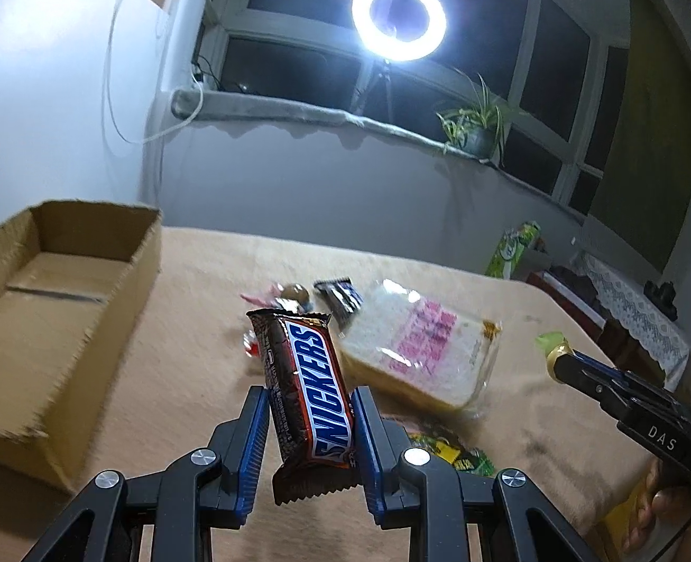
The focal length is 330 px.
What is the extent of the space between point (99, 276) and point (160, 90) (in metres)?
0.53

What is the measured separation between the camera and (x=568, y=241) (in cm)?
103.4

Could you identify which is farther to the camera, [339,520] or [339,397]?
[339,520]

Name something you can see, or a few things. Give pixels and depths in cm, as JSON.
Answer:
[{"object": "bench", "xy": [189, 383], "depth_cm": 17.8}]

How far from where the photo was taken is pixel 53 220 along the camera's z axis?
8.85 inches

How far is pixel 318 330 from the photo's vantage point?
106mm

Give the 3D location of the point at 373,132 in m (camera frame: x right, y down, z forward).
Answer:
(0.073, -0.357, 0.724)

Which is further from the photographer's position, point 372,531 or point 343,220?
point 343,220

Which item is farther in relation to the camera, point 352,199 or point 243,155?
point 352,199

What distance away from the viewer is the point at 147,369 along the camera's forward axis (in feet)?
0.57

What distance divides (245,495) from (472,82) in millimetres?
1756

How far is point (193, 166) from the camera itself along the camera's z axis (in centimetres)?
66.4

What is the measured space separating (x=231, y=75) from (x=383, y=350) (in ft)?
4.62

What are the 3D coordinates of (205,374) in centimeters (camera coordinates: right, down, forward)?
(-8.9, 5.9, 18.9)

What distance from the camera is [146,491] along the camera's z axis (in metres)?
0.05

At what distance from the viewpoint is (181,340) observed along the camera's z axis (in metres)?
0.21

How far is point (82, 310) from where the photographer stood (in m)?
0.19

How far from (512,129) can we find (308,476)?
186.7cm
